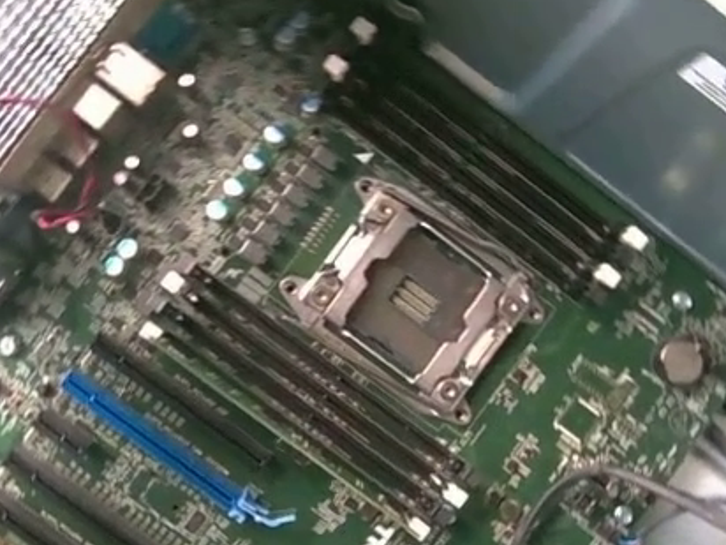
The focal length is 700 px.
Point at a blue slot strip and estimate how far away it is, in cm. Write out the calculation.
Location: (207, 480)
Edges: (63, 383), (277, 525)
Apparent size = sqrt((277 - 63)**2 + (525 - 383)**2) = 257 px
True size ~ 11.0 cm
Depth = focal length * true size / apparent size = 700 * 11.0 / 257 = 30.0 cm
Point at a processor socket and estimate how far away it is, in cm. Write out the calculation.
Location: (418, 307)
Edges: (335, 249), (494, 354)
Apparent size = sqrt((494 - 335)**2 + (354 - 249)**2) = 191 px
True size ~ 8.5 cm
Depth = focal length * true size / apparent size = 700 * 8.5 / 191 = 31.2 cm
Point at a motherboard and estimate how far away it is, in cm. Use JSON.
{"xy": [339, 318], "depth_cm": 30.3}
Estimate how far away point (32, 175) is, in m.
0.289
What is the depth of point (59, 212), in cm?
30.0
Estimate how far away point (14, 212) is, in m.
0.294
